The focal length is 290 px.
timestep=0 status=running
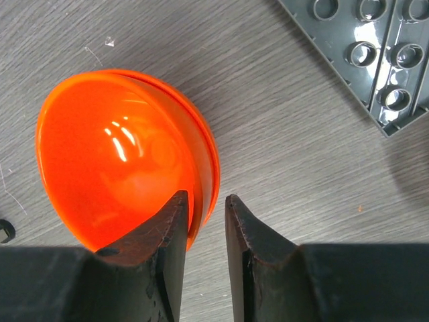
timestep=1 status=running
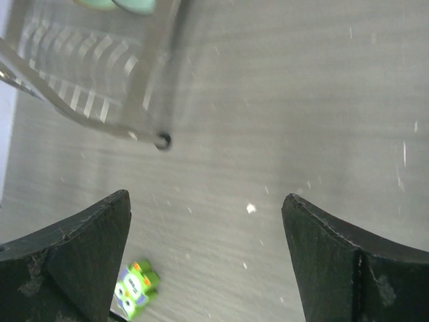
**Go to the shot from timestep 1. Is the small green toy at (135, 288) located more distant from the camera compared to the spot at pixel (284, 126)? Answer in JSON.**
{"value": true}

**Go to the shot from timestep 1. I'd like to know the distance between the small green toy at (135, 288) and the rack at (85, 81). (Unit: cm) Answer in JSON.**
{"value_cm": 33.9}

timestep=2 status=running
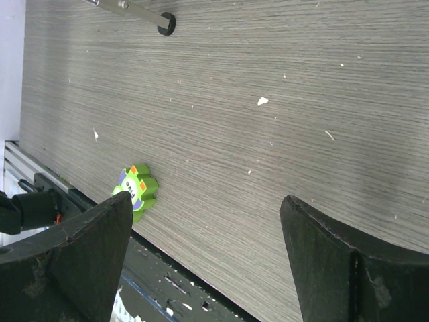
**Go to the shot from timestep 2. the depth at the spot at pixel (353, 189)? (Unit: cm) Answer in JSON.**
{"value_cm": 20.7}

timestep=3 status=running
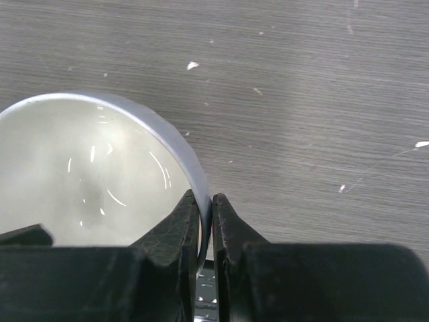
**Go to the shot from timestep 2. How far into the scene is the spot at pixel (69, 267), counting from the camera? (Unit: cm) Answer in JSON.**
{"value_cm": 8.2}

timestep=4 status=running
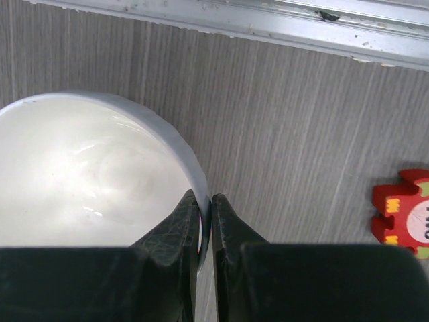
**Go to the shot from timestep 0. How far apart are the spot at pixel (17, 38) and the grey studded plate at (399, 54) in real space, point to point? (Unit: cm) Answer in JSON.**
{"value_cm": 25.7}

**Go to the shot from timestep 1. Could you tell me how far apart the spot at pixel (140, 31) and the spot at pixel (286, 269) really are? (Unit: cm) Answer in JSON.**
{"value_cm": 37.5}

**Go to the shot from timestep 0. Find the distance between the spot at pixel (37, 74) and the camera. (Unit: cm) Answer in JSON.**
{"value_cm": 22.1}

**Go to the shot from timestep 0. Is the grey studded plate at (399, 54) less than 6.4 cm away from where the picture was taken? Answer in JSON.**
{"value": false}

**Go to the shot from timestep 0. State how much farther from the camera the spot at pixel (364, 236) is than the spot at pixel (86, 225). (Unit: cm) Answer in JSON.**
{"value_cm": 4.0}

